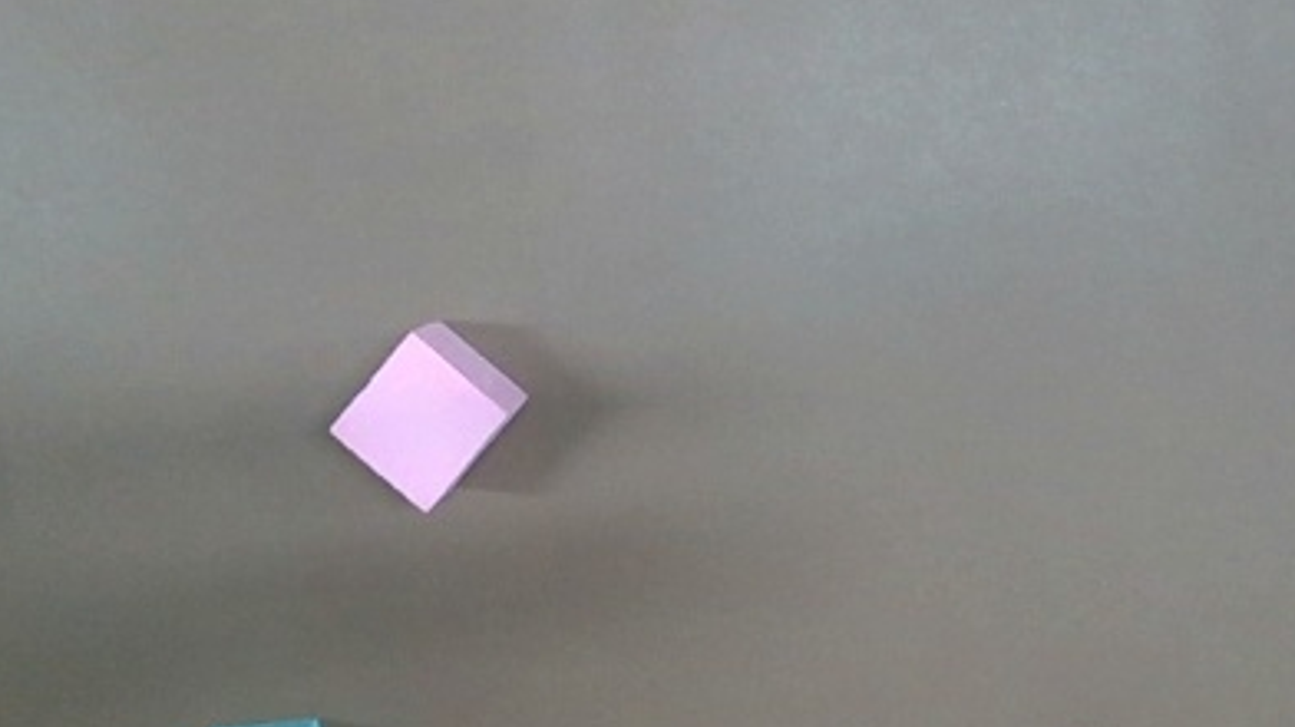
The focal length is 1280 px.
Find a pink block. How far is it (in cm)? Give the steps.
Pixel: (437, 404)
Edge pixels: (377, 473), (478, 355)
Span in pixels = √((478 - 377)² + (473 - 355)²) = 155 px
Actual span ≈ 7.1 cm
Depth = focal length × actual span / span in pixels = 1280 × 7.1 / 155 = 58.6 cm
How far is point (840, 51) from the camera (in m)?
0.632
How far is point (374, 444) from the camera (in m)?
0.587
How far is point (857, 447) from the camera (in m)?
0.647
